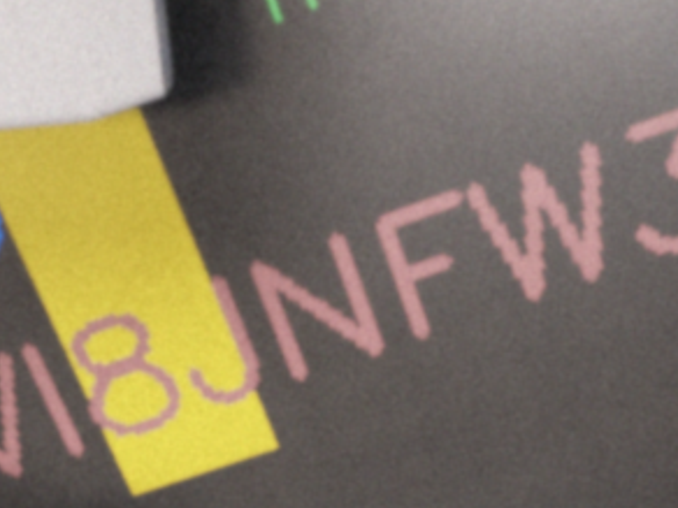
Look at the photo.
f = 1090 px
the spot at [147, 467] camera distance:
10.5 cm
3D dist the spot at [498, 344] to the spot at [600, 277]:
1.1 cm
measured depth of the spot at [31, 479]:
10.5 cm
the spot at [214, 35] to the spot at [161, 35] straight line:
0.7 cm
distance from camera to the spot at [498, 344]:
10.4 cm
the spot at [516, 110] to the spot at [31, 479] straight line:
5.8 cm
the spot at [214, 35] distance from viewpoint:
9.4 cm
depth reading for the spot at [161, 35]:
8.8 cm
